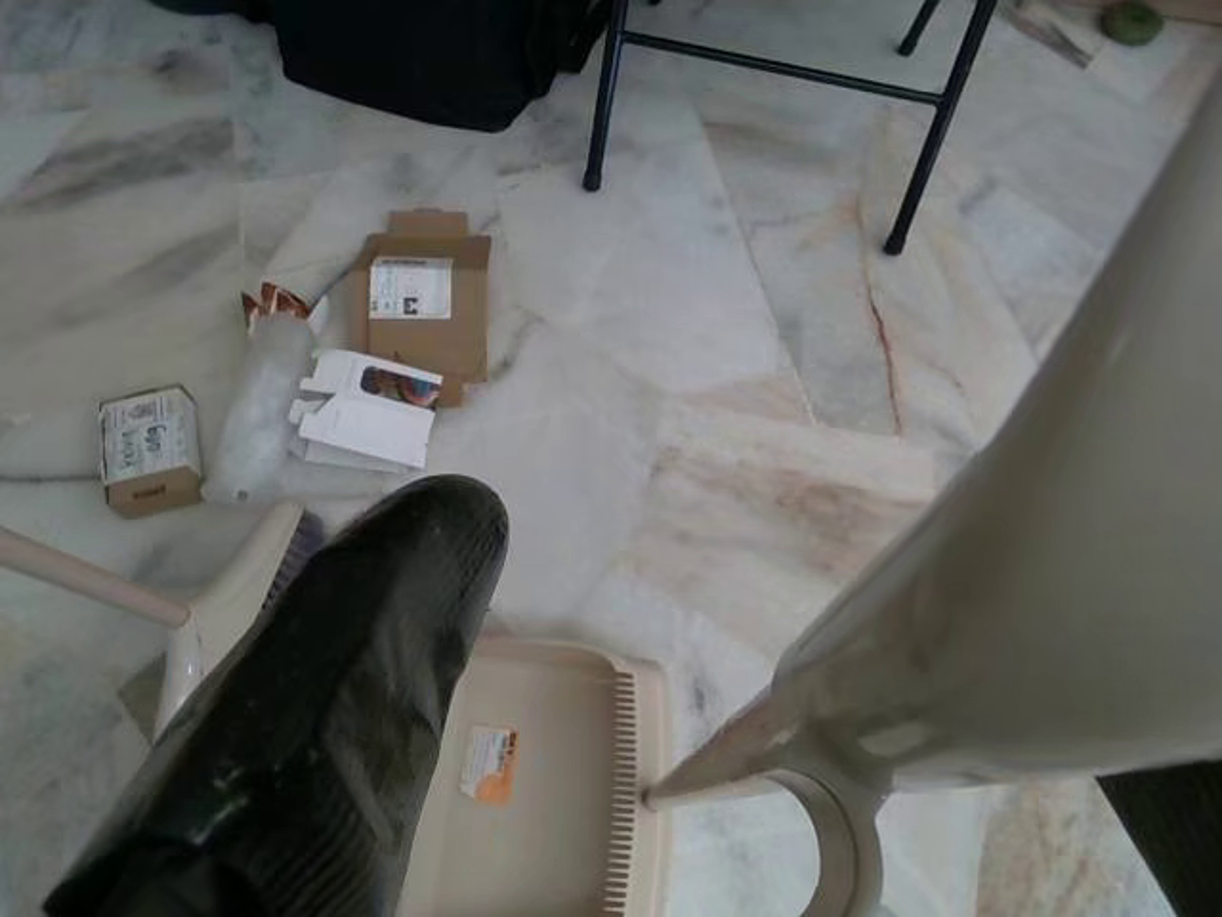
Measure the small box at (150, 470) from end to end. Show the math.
True size ≈ 13.1 cm
Opposite edges: (145, 392), (154, 514)
Size in pixels = √((154 − 145)² + (514 − 392)²) = 122 px
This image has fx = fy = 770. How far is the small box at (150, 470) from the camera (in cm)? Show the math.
Distance = focal length × true size / size in pixels = 770 × 13.1 / 122 = 82.7 cm
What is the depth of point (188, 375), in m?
0.85
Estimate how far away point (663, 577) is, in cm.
78.2
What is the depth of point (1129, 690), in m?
0.07
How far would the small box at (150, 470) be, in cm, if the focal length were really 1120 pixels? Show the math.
Distance = focal length × true size / size in pixels = 1120 × 13.1 / 122 = 120.3 cm
